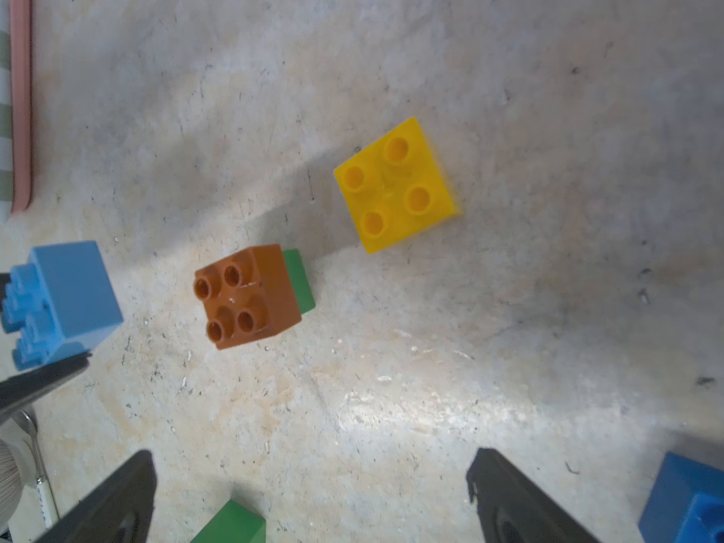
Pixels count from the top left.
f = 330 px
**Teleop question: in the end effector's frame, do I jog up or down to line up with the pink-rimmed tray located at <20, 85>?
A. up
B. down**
A. up

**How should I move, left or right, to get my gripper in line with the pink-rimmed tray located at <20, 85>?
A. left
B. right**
A. left

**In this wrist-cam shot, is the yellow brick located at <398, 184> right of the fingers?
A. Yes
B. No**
A. Yes

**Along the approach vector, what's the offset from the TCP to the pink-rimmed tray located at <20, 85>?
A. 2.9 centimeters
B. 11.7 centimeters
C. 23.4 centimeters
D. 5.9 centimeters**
C. 23.4 centimeters

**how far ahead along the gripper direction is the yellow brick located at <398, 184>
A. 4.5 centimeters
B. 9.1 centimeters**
A. 4.5 centimeters

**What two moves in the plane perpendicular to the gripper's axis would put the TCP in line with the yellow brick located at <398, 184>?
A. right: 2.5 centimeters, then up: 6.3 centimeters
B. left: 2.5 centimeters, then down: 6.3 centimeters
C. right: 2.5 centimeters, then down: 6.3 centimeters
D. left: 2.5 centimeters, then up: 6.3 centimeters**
A. right: 2.5 centimeters, then up: 6.3 centimeters

